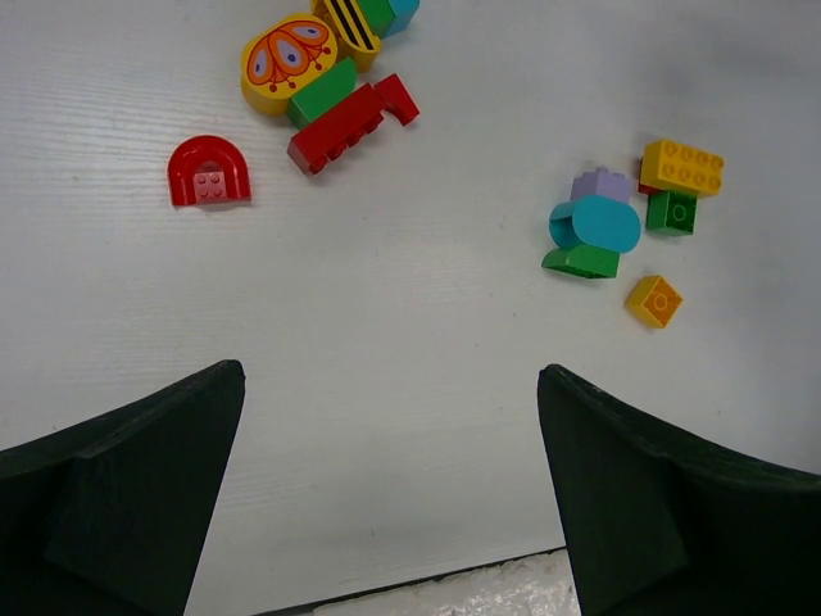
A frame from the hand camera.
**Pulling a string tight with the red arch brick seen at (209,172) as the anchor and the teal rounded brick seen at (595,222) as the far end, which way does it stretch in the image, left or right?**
Right.

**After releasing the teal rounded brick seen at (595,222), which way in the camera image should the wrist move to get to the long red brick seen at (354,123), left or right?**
Left.

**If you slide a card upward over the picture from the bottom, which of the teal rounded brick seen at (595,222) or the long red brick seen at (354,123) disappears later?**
The long red brick.

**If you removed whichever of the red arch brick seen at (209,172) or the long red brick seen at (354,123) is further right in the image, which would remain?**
The red arch brick.

